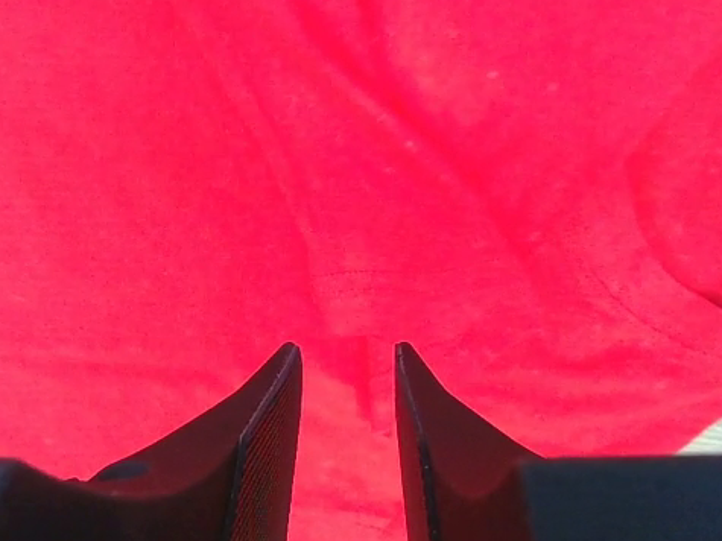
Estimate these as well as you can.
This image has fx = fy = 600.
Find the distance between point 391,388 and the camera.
Somewhere near 233 millimeters.
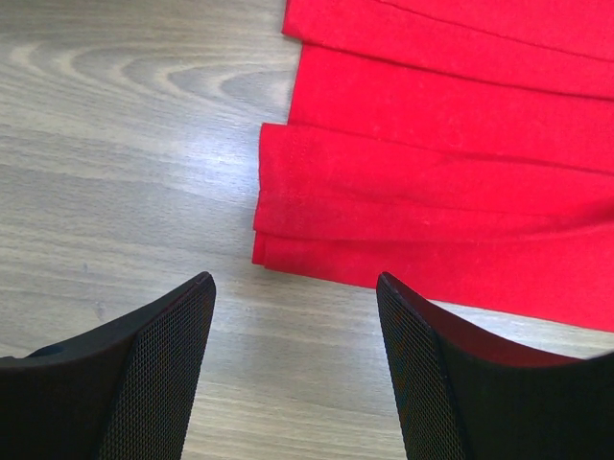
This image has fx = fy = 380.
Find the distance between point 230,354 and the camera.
Somewhere near 210 millimeters.
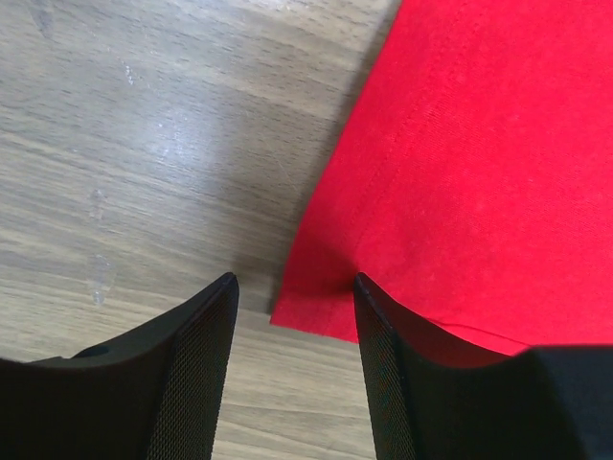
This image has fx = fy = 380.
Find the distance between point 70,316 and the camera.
Somewhere near 159 millimeters.
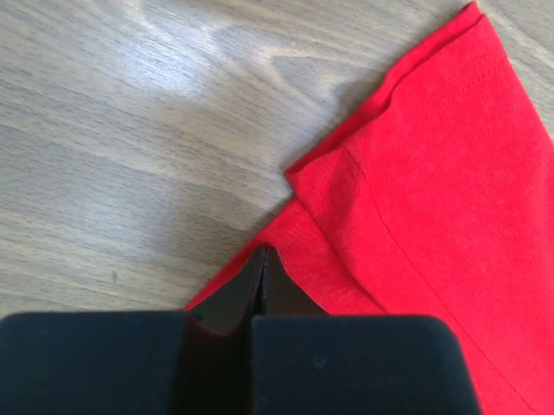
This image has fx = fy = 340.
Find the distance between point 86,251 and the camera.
Somewhere near 139 millimeters.
